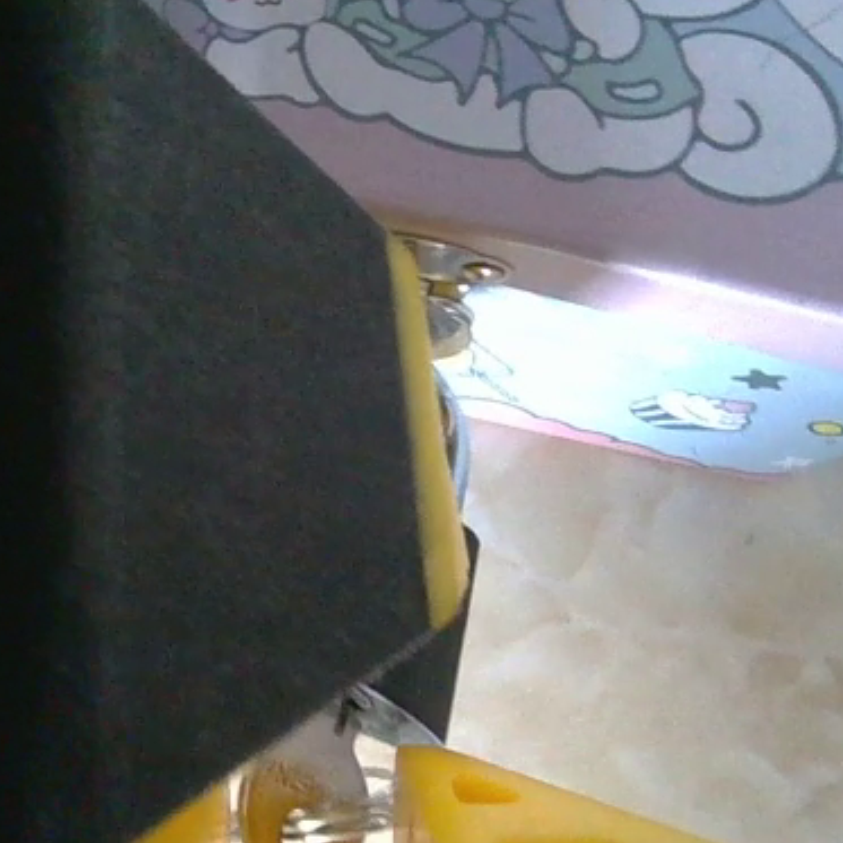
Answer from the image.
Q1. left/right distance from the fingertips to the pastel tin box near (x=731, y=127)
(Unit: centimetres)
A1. Just about 4.5 cm right.

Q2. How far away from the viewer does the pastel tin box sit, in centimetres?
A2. About 9.5 cm.

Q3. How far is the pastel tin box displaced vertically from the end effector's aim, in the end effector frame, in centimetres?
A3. It's 6.3 cm up.

